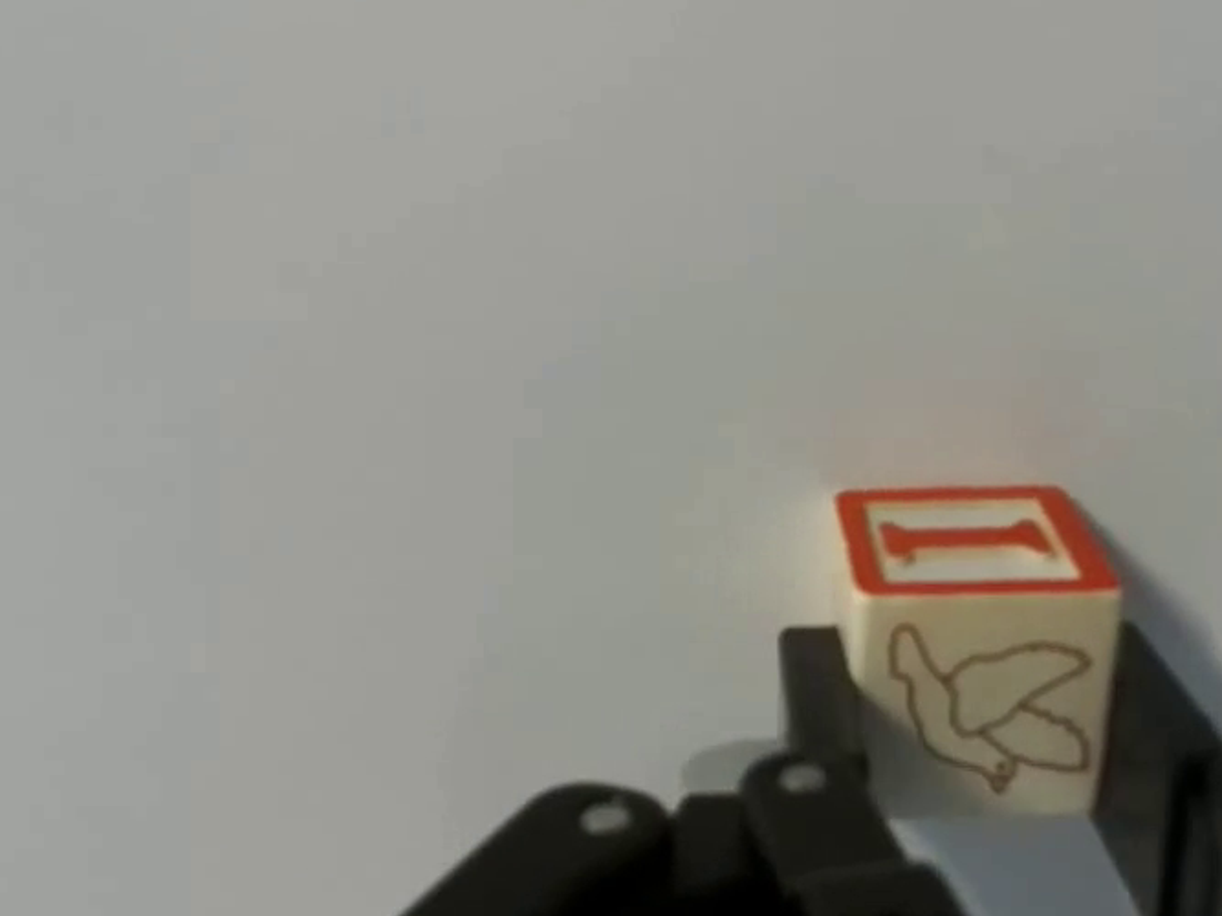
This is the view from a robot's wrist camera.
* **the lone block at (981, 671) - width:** 1.2 inches
